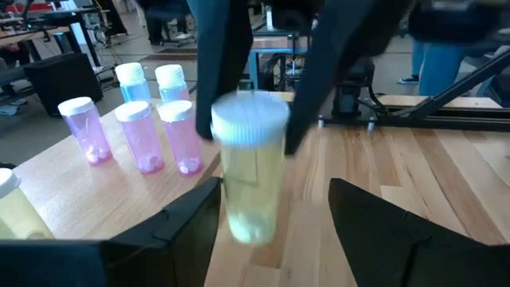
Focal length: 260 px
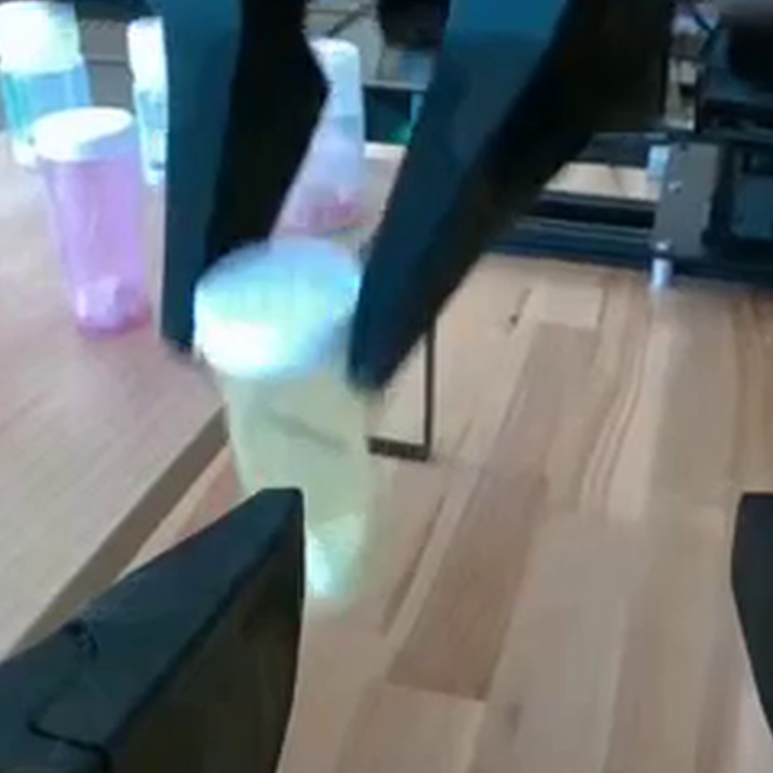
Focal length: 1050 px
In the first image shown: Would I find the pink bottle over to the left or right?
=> left
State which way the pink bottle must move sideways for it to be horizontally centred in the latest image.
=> right
